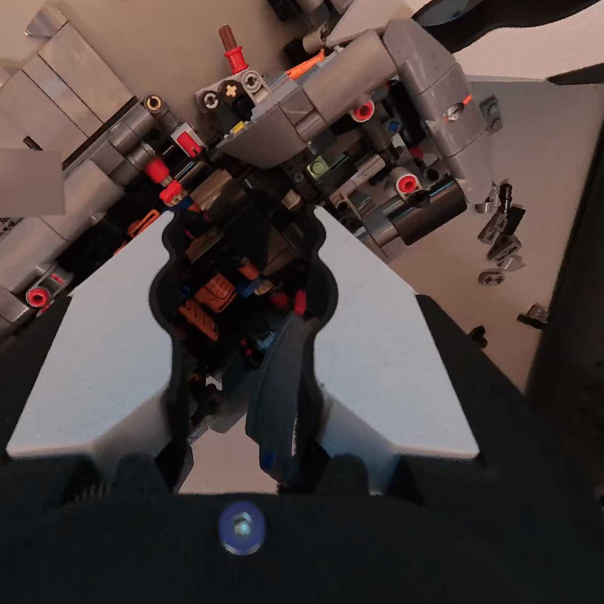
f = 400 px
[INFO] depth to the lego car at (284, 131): 11.4 cm.
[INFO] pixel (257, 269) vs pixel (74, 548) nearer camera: Pixel (74, 548).
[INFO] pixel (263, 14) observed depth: 14.3 cm.
